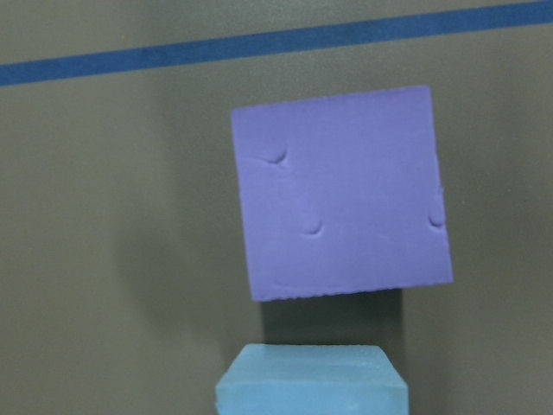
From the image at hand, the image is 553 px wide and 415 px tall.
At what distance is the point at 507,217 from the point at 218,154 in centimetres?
13.3

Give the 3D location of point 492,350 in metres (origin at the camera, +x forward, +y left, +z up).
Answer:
(0.178, -0.097, -0.065)

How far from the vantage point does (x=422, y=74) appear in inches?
7.01

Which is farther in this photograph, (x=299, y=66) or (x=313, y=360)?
(x=299, y=66)

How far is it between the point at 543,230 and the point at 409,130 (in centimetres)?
10.3

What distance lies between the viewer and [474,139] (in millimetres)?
177

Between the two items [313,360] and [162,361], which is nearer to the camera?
[313,360]

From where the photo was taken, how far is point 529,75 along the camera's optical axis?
17.5 centimetres

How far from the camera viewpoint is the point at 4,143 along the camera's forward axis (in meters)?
0.190

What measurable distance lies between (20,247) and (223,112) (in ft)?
0.384

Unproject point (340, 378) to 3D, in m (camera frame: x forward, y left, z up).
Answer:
(0.131, -0.021, -0.057)

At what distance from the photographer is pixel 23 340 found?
7.53 inches

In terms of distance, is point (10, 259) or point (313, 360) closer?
point (313, 360)

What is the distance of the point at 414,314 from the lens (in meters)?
0.180

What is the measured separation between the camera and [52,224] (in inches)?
7.45

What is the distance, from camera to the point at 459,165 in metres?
0.178

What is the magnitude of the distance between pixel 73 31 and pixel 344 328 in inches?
7.39

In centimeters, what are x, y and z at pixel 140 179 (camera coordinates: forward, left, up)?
(18.6, 6.4, 1.2)

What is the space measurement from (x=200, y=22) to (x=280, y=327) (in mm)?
145

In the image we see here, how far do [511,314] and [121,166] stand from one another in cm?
19.0

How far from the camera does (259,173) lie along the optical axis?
0.122 metres
